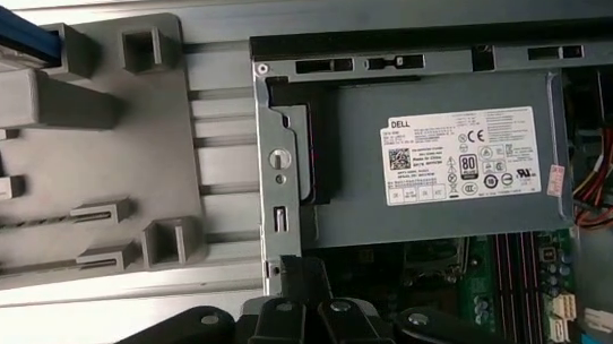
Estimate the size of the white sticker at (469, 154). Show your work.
True size ≈ 7.6 cm
Edge pixels: (384, 162), (536, 148)
Size in pixels = √((536 − 384)² + (162 − 148)²) = 153 px
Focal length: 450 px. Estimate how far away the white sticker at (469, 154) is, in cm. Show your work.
Distance from the camera = focal length × true size / size in pixels = 450 × 7.6 / 153 = 22.4 cm
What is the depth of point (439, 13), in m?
0.38
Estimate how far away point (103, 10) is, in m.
0.37
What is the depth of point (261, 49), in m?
0.20
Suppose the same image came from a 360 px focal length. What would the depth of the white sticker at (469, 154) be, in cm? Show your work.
Distance from the camera = focal length × true size / size in pixels = 360 × 7.6 / 153 = 17.9 cm
